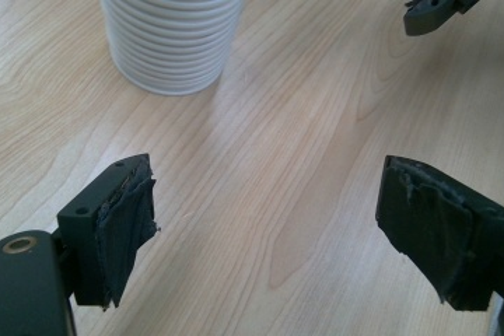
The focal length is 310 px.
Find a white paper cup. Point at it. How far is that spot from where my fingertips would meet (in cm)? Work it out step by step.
Where the fingertips would meet: at (261, 188), depth: about 11.4 cm
White paper cup: at (170, 35), depth: about 13.9 cm
Ahead = object depth - fingertip depth = 13.9 - 11.4 = 2.5 cm
Right of the fingertips: about -3.9 cm
Down from the fingertips: about -6.8 cm
Straight-line distance = sqrt(ahead^2 + right^2 + down^2) = sqrt(2.5^2 + (-3.9)^2 + (-6.8)^2) = 8.2 cm
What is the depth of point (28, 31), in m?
0.177
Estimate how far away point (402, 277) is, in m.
0.177
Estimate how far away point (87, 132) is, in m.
0.164
